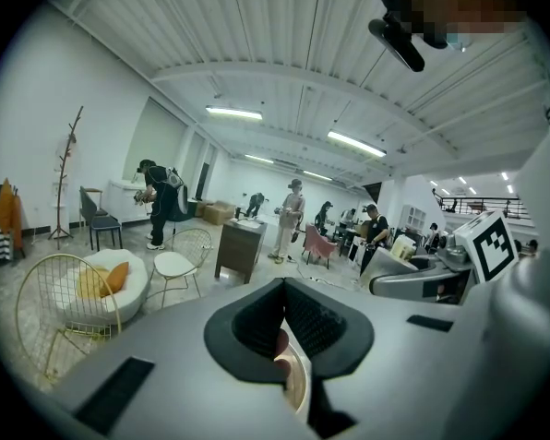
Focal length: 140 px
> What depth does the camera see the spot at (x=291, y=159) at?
4.56 m.
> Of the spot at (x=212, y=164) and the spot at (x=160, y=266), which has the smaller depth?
The spot at (x=160, y=266).
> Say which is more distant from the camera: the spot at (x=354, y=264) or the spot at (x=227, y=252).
The spot at (x=354, y=264).
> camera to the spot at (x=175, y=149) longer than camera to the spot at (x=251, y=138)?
No.
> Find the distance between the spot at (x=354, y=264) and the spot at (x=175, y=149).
5.65 m.
